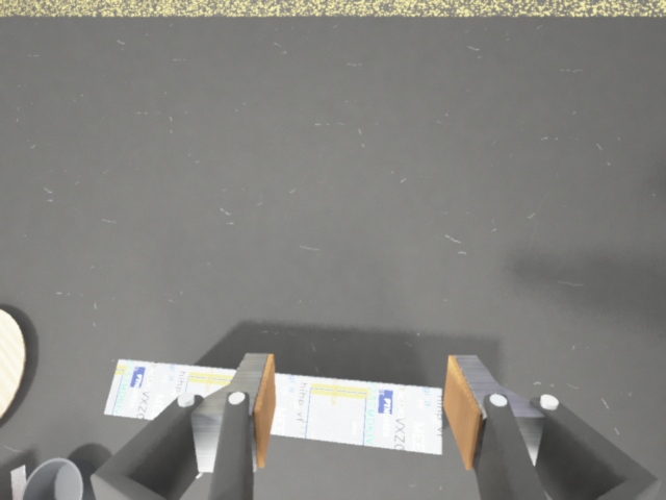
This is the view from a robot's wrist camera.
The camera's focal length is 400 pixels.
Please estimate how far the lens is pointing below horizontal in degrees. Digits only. 67
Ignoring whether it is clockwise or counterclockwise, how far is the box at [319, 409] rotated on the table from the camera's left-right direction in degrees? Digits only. 5
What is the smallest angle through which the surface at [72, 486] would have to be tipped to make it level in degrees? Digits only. 0
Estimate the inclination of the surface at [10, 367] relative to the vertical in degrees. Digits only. 90
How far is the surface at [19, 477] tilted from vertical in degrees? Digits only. 90
